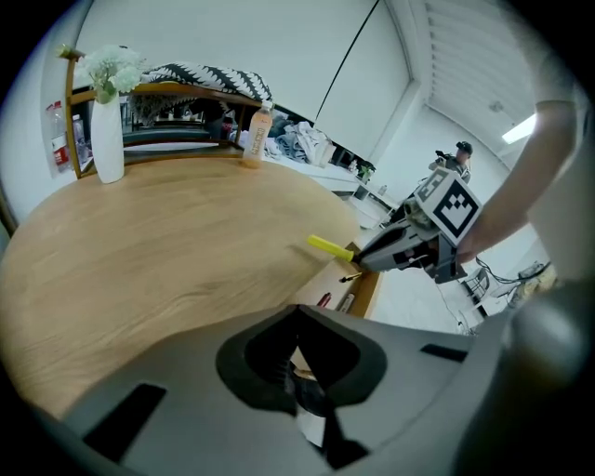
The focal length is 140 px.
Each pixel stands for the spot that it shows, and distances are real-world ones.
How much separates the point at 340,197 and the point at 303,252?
2.196 meters

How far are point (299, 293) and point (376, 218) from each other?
1.530 m

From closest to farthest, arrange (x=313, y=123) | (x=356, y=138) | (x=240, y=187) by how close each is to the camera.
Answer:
(x=240, y=187), (x=313, y=123), (x=356, y=138)

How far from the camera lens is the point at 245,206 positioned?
10.92 inches

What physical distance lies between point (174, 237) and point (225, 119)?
0.855 meters

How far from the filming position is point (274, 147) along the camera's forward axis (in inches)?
35.87

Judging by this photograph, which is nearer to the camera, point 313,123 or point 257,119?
point 257,119

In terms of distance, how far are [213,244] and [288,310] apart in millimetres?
151

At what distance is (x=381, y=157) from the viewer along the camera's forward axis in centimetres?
223.1

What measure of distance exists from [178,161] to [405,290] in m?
1.748

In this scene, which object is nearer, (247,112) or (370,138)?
(247,112)

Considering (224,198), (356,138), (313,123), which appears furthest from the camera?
(356,138)

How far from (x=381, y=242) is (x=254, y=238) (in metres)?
0.226

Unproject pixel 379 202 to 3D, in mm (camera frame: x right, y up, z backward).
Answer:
(2169, 954, -3322)

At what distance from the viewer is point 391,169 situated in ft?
9.092

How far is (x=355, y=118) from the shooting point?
4.463 ft

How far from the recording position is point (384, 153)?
2.197m

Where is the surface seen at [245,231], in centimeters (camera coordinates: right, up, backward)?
(-8.6, 1.1, -22.8)

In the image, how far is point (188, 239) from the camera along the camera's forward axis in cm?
17.2

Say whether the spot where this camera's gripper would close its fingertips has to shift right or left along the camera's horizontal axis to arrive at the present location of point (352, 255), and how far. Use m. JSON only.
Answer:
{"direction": "right", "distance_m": 0.087}

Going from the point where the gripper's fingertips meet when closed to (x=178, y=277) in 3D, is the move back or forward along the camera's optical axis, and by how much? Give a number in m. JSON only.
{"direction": "forward", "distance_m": 0.022}

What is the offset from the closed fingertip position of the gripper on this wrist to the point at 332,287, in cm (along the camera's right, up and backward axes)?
(8.7, -8.0, -25.1)

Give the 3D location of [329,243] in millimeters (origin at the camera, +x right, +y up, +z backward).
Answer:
(55, -8, -236)

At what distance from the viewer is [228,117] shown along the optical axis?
0.611 metres

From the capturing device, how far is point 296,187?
46.1cm

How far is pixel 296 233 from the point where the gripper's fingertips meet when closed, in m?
0.177
